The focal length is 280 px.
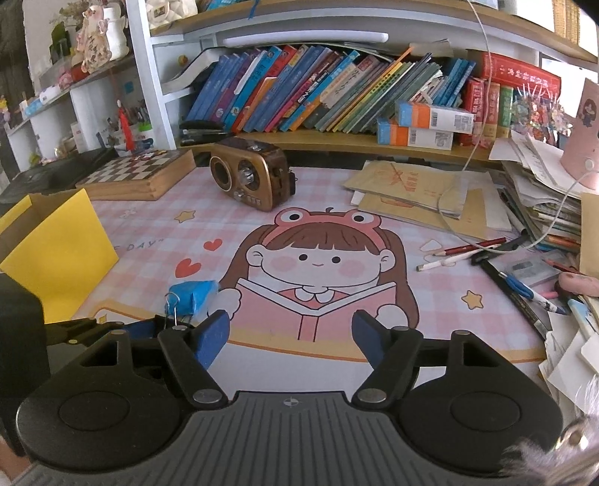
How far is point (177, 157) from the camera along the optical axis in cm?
50.8

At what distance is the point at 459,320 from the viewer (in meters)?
0.218

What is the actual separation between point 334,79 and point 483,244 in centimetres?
39.0

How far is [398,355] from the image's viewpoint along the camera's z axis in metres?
0.072

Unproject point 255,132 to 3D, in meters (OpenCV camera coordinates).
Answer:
(-0.072, -0.252, 0.571)

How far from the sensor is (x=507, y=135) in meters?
0.428

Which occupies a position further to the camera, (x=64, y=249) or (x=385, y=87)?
(x=385, y=87)

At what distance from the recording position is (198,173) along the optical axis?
21.10 inches

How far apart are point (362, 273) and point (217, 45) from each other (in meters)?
0.736

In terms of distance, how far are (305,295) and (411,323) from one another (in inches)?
4.08

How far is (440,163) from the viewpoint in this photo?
0.440 metres

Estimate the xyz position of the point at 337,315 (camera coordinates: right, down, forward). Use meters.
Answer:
(0.044, 0.060, 0.245)

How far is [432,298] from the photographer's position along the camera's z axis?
0.800 ft

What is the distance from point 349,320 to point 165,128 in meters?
0.541

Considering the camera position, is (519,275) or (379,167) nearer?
(519,275)

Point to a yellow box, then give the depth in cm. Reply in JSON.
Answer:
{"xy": [56, 239], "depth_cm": 23.8}

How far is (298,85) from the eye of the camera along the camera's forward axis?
0.480 m
